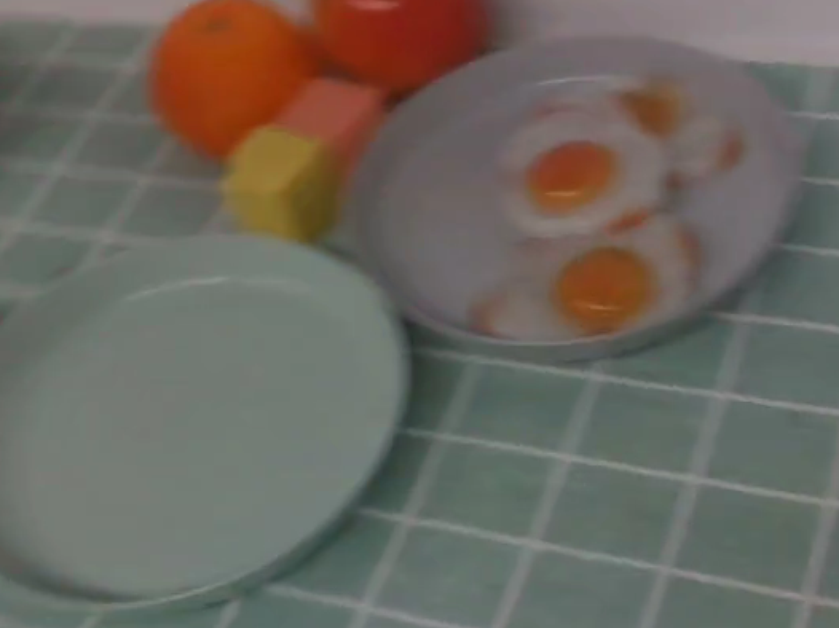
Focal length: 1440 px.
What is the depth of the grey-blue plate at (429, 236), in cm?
59.8
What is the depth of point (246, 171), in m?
0.60
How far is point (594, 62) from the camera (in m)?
0.64
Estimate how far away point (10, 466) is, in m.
0.57
